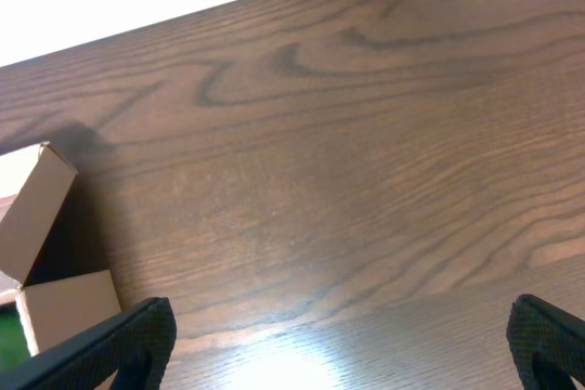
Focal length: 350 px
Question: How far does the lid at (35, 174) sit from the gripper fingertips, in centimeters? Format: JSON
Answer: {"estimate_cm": 34.4}

